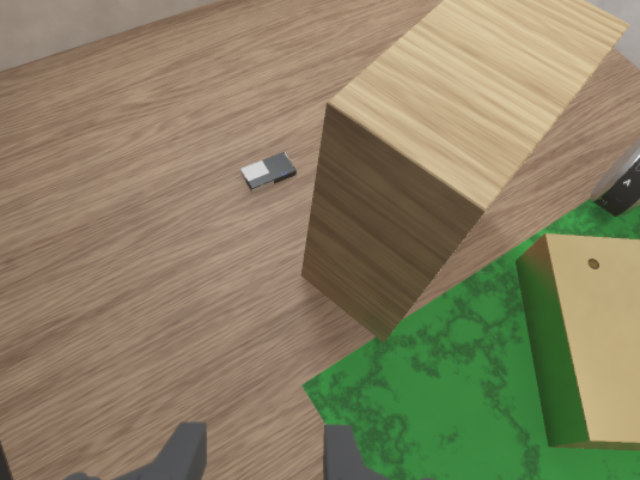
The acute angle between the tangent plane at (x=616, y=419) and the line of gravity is 90 deg.
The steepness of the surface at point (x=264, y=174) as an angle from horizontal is 0 deg.
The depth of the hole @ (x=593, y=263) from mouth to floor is 10mm.
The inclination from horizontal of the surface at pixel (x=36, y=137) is 0 deg.
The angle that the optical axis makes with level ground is 63 deg.
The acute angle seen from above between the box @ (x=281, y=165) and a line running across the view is 29 deg.
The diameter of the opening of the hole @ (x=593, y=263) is 10mm.
